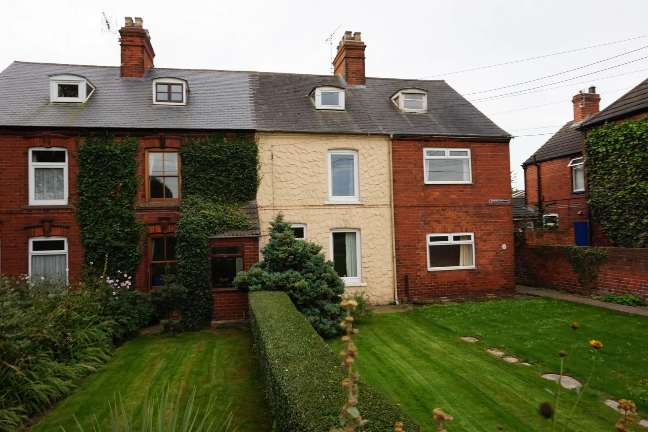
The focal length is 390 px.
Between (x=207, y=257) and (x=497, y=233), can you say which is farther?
(x=497, y=233)

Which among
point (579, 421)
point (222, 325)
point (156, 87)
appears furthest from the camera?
point (156, 87)

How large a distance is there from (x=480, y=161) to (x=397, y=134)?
11.0 ft

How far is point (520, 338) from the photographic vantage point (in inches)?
353

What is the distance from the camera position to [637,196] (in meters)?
13.1

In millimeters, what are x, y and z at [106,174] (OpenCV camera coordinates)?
(-6634, -1274, 11891)

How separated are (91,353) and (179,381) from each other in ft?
8.20

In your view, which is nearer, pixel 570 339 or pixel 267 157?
pixel 570 339

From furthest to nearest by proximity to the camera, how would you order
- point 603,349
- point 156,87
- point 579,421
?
point 156,87
point 603,349
point 579,421

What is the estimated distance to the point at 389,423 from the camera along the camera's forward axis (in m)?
3.04

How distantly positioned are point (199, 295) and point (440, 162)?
945cm

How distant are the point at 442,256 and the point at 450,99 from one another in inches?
273

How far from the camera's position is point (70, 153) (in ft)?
38.9

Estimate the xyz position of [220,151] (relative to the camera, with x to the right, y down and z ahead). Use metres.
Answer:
(-3.34, -2.06, 12.53)

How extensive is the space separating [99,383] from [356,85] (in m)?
13.8

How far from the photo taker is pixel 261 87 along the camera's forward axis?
50.9ft

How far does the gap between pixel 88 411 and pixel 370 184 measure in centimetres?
1010

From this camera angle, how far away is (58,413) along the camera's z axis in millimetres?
6242

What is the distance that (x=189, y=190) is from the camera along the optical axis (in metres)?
12.3

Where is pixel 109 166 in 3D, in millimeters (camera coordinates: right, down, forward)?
(-6564, -1497, 11898)

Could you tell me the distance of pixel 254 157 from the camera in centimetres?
1277

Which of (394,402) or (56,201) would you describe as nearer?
(394,402)

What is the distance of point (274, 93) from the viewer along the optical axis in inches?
600
